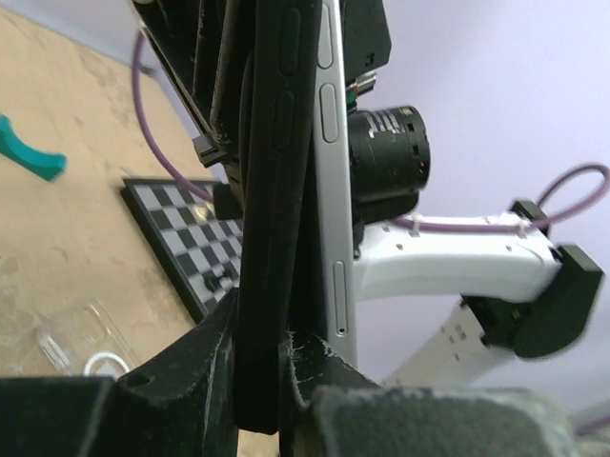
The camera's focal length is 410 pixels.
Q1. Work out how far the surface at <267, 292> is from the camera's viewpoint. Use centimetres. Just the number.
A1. 9.1

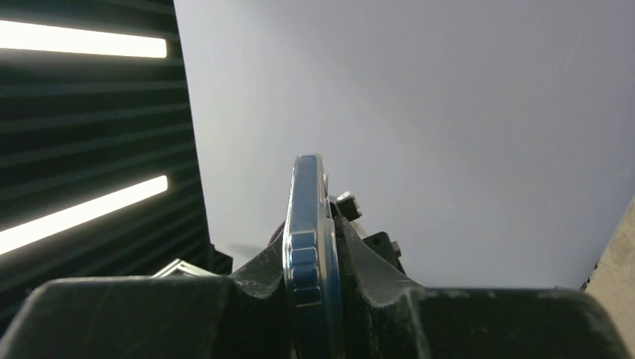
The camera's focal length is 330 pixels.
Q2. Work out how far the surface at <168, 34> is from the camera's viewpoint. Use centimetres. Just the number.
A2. 234.9

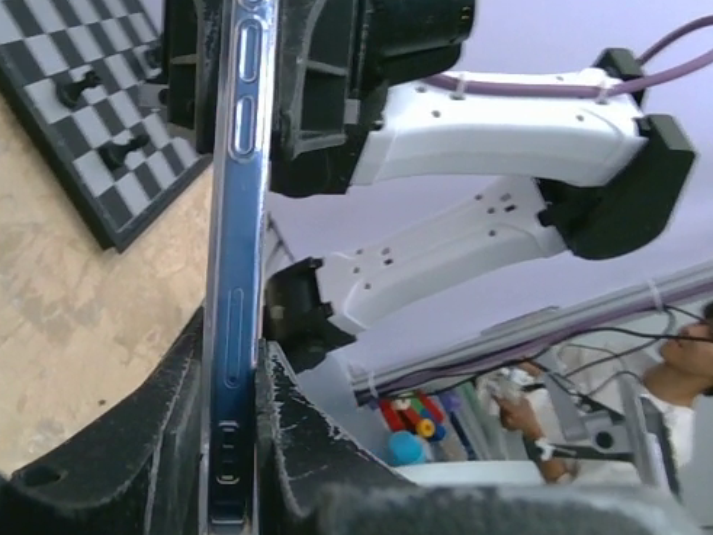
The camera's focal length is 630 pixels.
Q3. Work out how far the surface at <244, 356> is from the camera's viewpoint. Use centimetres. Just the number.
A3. 11.7

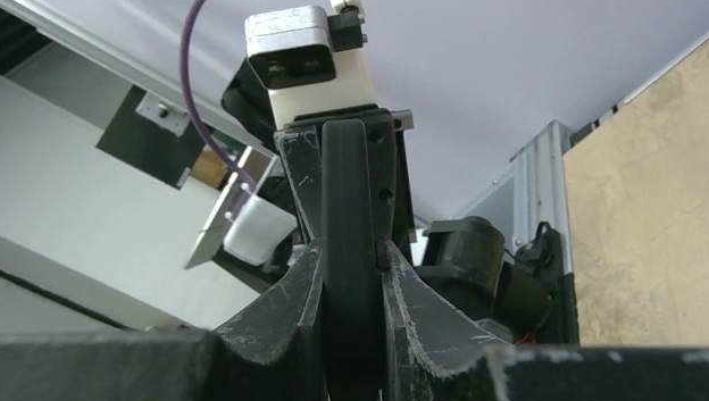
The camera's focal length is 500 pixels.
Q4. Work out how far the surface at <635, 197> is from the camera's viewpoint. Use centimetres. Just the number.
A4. 49.5

